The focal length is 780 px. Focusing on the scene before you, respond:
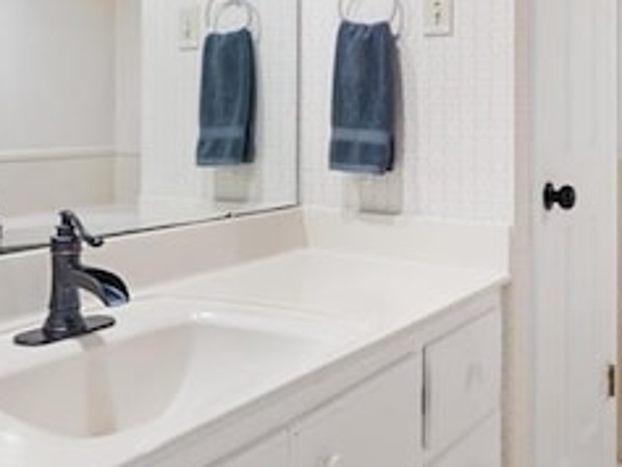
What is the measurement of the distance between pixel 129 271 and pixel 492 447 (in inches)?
31.6

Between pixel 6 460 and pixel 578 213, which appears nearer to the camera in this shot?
pixel 6 460

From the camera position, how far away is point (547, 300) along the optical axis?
184 centimetres

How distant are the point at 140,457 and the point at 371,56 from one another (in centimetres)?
113

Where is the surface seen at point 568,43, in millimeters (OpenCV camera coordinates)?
(655, -484, 1892)

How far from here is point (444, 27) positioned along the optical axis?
5.44 ft

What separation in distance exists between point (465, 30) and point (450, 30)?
0.04 m

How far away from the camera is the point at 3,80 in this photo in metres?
1.33

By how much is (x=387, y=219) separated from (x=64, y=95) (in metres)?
0.75

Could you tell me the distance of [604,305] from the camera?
7.44ft

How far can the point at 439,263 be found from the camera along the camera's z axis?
1712 millimetres

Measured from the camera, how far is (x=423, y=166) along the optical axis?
174 centimetres

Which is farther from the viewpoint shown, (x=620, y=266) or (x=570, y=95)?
(x=620, y=266)

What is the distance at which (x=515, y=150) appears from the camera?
162 cm

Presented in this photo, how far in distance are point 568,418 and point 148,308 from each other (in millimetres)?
1183

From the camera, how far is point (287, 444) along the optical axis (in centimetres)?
104

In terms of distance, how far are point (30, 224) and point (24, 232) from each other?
2 centimetres

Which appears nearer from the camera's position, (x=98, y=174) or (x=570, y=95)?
(x=98, y=174)

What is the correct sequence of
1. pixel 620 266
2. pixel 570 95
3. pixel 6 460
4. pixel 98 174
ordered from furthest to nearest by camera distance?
pixel 620 266
pixel 570 95
pixel 98 174
pixel 6 460

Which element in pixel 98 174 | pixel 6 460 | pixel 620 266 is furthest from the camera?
pixel 620 266

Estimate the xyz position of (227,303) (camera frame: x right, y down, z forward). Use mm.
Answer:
(-145, 117, 1437)

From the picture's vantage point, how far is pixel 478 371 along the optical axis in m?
1.55

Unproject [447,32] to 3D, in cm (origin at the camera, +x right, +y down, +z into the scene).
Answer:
(30, -44, 166)
